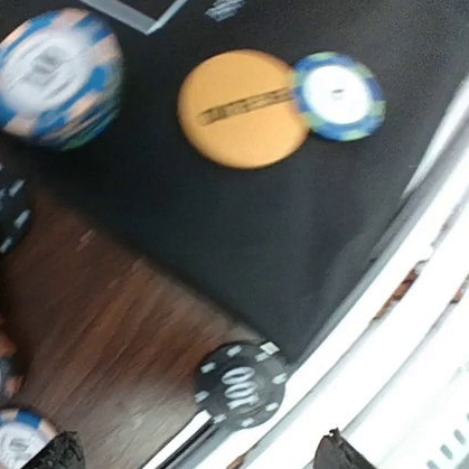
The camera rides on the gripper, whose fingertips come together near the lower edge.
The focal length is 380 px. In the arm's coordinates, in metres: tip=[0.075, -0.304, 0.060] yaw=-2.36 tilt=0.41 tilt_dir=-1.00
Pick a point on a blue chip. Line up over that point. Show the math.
Blue chip: at (337, 90)
Spot straight below the gripper: (189, 388)
Error right in the image: about 0.060 m
Error up in the image: about 0.120 m
Image right, in the arm's axes = (cos(yaw), sin(yaw)) = (cos(-2.36), sin(-2.36)) = (-0.710, -0.704)
Image up, in the arm's axes = (-sin(yaw), cos(yaw)) = (0.704, -0.710)
Move = error right * image right + error up * image up = 0.060 * (-0.710, -0.704) + 0.120 * (0.704, -0.710) = (0.042, -0.127) m
Target = tip + move = (0.075, -0.304) + (0.042, -0.127) = (0.117, -0.431) m
Length of the move = sqrt(0.042^2 + (-0.127)^2) = 0.134 m
Already lined up (within 0.02 m)? 0.134 >= 0.02, so no
